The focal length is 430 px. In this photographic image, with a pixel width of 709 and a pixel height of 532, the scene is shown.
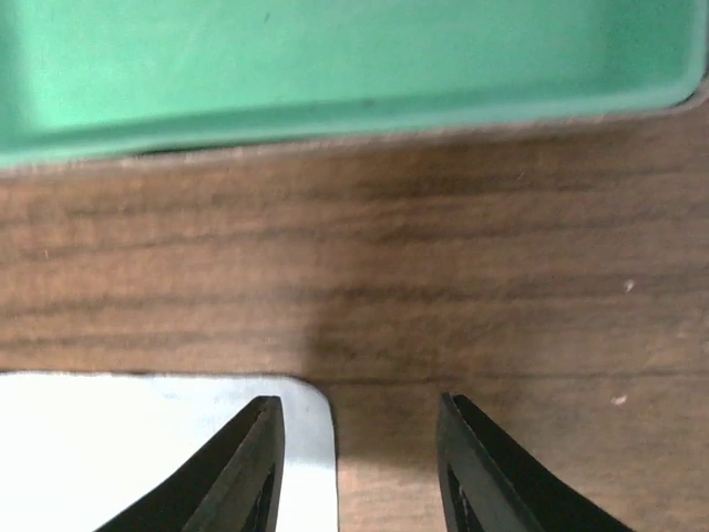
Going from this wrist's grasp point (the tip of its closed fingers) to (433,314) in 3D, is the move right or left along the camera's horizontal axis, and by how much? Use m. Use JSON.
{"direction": "right", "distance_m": 0.018}

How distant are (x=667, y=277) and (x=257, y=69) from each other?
107 millimetres

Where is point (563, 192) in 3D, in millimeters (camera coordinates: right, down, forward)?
(49, -17, 99)

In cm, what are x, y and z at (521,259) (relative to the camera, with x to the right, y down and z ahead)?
(4.0, -0.1, 10.2)

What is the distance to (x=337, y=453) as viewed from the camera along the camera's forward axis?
0.367 feet

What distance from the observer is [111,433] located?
0.119 metres

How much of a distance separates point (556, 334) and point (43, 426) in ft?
0.460

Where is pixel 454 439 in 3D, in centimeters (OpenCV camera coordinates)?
(1.8, 3.1, 7.7)

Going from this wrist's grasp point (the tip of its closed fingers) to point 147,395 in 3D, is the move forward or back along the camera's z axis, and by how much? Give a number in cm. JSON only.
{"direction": "forward", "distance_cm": 2.1}

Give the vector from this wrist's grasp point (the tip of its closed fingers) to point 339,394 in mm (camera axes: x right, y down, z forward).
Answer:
(-5, -2, 15)

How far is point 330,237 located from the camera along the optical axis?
10.6 centimetres

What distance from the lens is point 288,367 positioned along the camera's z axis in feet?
0.364

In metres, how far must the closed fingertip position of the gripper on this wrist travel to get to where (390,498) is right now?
0.032

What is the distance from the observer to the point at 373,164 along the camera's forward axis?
0.339 feet

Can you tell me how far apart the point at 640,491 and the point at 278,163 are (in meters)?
0.119

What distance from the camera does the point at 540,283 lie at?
4.01 inches

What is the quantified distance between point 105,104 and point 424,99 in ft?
0.260

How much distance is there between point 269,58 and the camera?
0.335 feet

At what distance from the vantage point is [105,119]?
0.354 feet

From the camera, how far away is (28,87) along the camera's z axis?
10.9 centimetres

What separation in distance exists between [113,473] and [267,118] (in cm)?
10.6

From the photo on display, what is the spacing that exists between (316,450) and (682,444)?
0.292 feet
